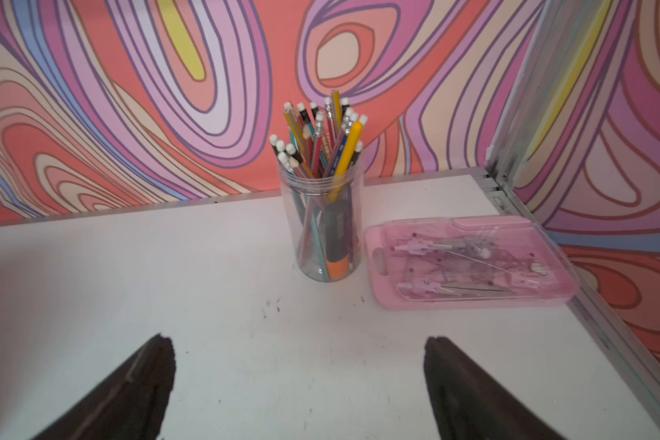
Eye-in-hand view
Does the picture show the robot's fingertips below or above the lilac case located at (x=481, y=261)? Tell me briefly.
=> The robot's fingertips appear below the lilac case located at (x=481, y=261) in the picture.
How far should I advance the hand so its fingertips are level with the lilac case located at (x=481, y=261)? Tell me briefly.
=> Approximately 0.192 m.
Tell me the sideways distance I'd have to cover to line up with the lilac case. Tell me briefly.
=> Roughly 0.209 m right for the lilac case.
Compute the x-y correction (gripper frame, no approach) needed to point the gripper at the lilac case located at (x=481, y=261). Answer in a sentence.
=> You'd move 0.209 m right and 0.114 m down.
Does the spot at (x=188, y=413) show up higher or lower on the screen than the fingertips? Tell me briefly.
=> In the picture, the spot at (x=188, y=413) appears lower than the fingertips.
